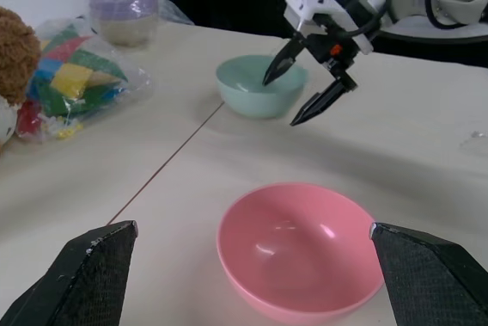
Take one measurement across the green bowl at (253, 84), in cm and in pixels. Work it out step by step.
True span ≈ 12.2 cm
Edges: (216, 73), (297, 98)
Span in the image = √((297 − 216)² + (98 − 73)²) = 85 px
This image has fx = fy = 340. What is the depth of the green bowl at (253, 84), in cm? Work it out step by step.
Distance = focal length × true span ÷ span in the image = 340 × 12.2 ÷ 85 = 48.8 cm
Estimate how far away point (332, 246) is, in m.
0.296
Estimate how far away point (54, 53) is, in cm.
46.0
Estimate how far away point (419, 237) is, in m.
0.080
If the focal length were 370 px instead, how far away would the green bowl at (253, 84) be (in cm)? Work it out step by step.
Distance = focal length × true span ÷ span in the image = 370 × 12.2 ÷ 85 = 53.1 cm
